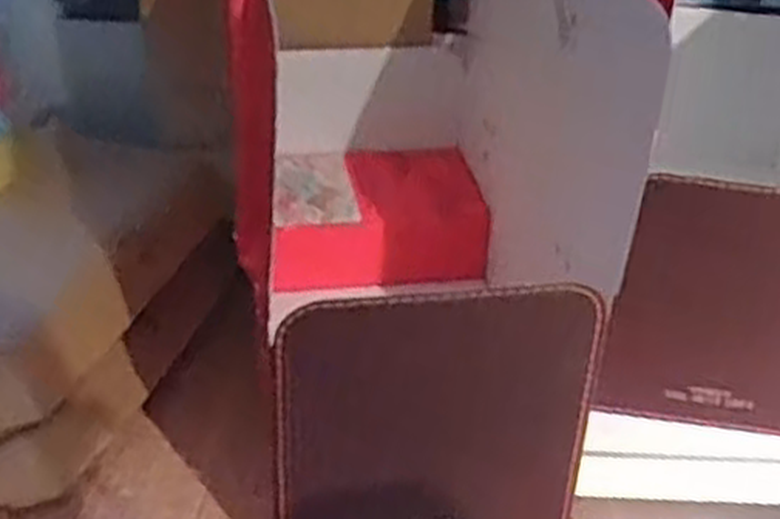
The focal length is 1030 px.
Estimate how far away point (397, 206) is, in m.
0.82
